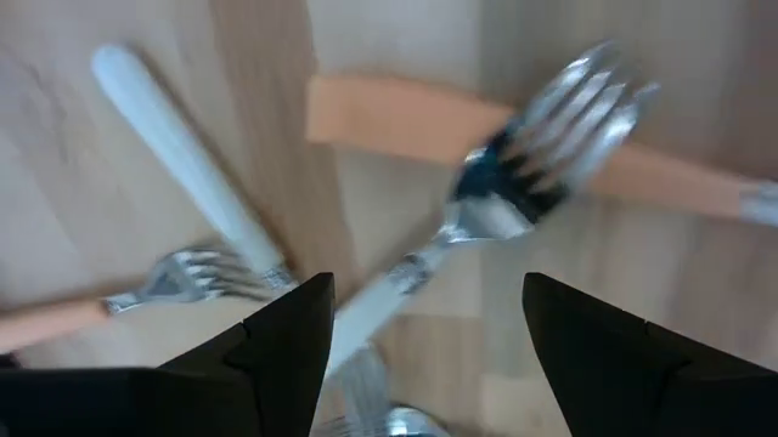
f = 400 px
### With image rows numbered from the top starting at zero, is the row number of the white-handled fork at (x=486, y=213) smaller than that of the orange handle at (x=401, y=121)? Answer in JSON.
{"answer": "no"}

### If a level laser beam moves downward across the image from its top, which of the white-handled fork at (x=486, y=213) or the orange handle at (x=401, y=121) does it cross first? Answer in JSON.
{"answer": "the orange handle"}

